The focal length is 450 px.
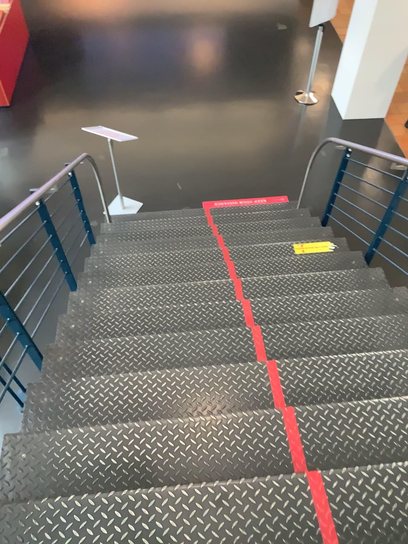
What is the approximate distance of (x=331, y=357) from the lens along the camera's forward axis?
226 cm

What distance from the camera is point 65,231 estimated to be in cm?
441

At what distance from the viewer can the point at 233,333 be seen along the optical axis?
2516 mm

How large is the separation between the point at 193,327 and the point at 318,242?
5.50 feet

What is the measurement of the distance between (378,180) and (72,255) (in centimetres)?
254

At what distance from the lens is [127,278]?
3.32 metres

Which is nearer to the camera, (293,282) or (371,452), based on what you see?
(371,452)

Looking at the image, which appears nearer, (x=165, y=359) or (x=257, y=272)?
(x=165, y=359)

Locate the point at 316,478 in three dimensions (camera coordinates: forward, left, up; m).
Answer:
(1.52, -0.38, -0.71)

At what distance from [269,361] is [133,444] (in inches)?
31.2

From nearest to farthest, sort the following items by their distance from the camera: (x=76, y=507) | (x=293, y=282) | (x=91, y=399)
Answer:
(x=76, y=507), (x=91, y=399), (x=293, y=282)

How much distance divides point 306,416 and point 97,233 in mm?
3085

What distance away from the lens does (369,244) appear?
3.31m

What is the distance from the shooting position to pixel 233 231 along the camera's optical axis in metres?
4.21

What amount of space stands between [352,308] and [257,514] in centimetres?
158

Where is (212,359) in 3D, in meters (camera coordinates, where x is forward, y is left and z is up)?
(2.31, -0.05, -0.47)

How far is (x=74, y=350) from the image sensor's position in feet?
7.98

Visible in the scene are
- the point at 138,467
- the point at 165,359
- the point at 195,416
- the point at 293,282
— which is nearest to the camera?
the point at 138,467

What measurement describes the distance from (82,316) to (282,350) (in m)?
1.23

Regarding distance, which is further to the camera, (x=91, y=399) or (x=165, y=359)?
(x=165, y=359)

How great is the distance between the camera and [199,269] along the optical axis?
11.2 feet

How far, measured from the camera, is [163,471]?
164 centimetres

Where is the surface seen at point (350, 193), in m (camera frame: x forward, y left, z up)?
(3.83, -1.25, 0.62)
